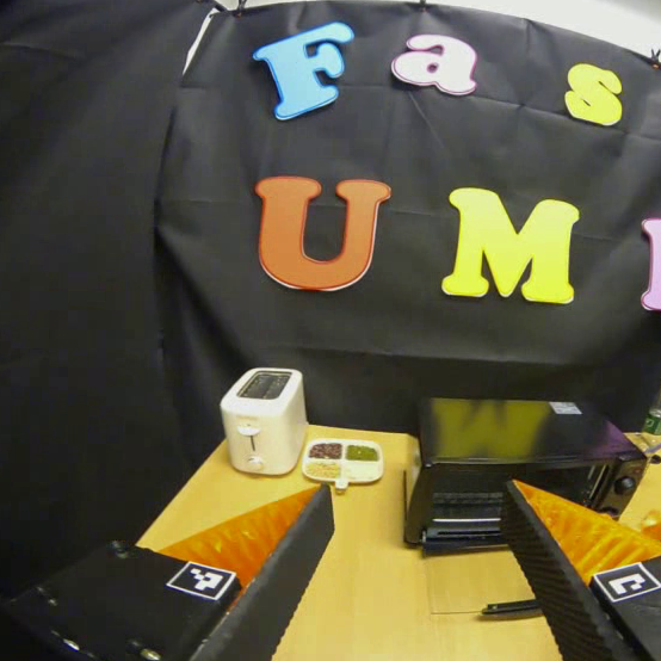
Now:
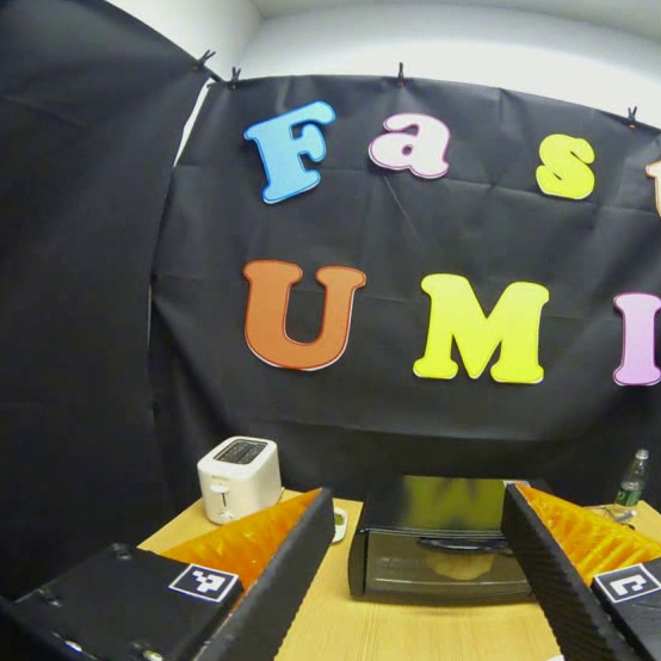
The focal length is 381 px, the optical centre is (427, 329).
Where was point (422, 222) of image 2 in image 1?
[450, 137]
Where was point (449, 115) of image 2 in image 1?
[475, 38]
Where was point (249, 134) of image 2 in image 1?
[259, 54]
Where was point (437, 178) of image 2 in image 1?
[464, 95]
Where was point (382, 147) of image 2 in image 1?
[405, 64]
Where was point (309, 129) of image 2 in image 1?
[325, 48]
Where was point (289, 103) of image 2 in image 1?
[302, 25]
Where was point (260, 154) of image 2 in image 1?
[271, 73]
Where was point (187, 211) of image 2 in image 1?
[192, 132]
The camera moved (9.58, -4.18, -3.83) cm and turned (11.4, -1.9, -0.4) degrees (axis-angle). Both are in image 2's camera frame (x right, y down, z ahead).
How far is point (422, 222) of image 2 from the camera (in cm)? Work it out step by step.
Same point in image 1: (450, 137)
Lens distortion: too large to triangulate
Estimated depth: about 92.0 cm
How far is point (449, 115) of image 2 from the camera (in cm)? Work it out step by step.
Same point in image 1: (475, 38)
Lens distortion: too large to triangulate
Estimated depth: about 93.7 cm
